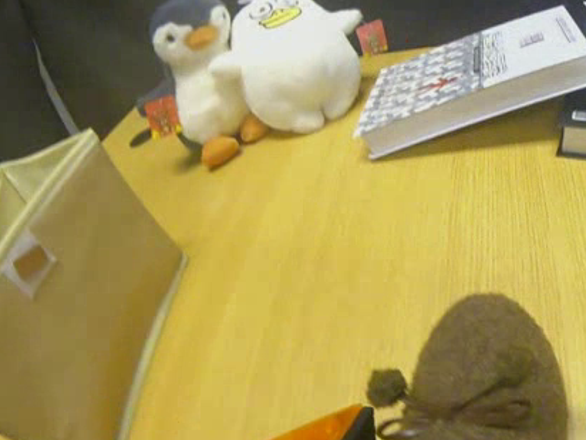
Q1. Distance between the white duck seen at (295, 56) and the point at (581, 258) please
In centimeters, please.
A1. The distance of the white duck seen at (295, 56) from the point at (581, 258) is about 38.9 cm.

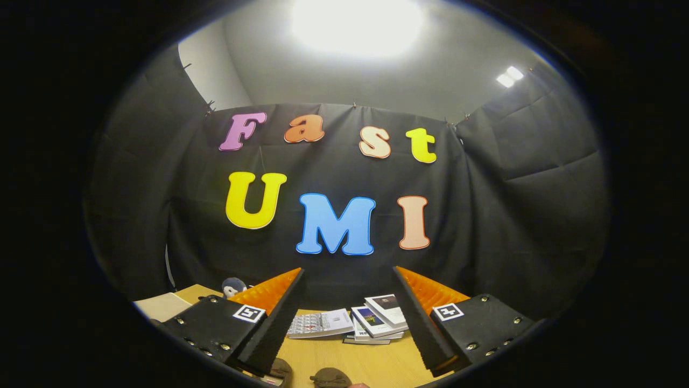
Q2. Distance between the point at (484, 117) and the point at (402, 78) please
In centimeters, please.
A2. The distance of the point at (484, 117) from the point at (402, 78) is about 137.0 cm.

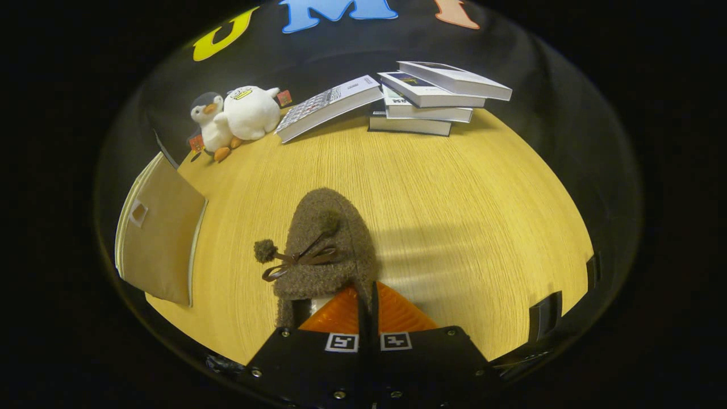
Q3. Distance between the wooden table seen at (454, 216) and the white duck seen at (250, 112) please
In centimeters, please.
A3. The distance of the wooden table seen at (454, 216) from the white duck seen at (250, 112) is about 50.0 cm.

